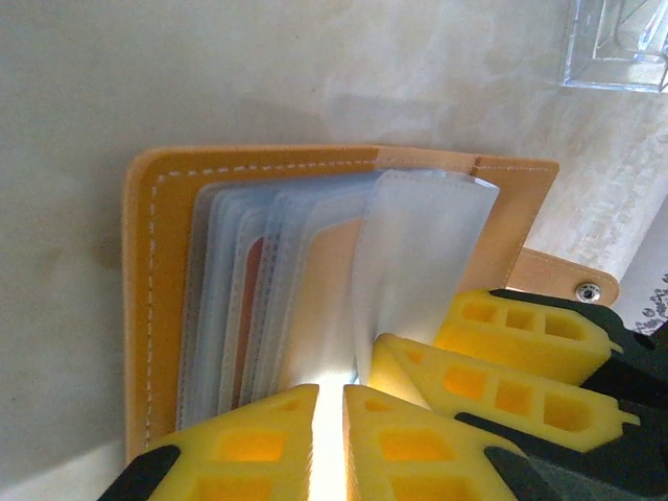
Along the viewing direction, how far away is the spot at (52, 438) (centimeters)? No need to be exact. Around 7 centimeters
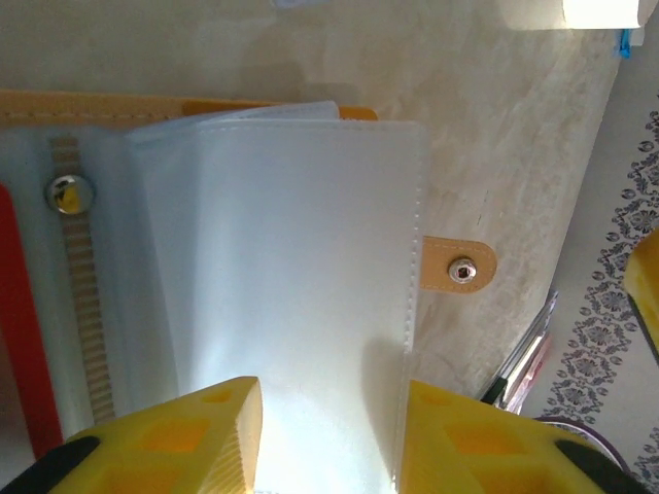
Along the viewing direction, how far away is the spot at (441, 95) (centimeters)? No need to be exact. Around 16 centimeters
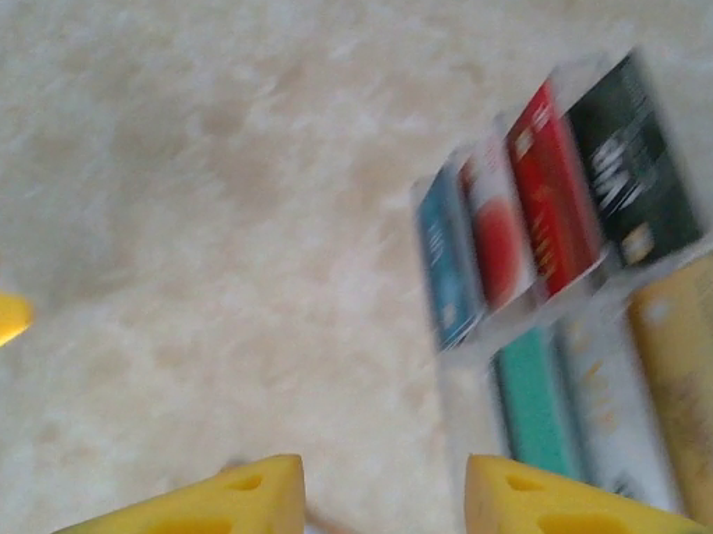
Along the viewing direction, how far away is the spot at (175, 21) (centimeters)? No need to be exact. Around 47 centimeters
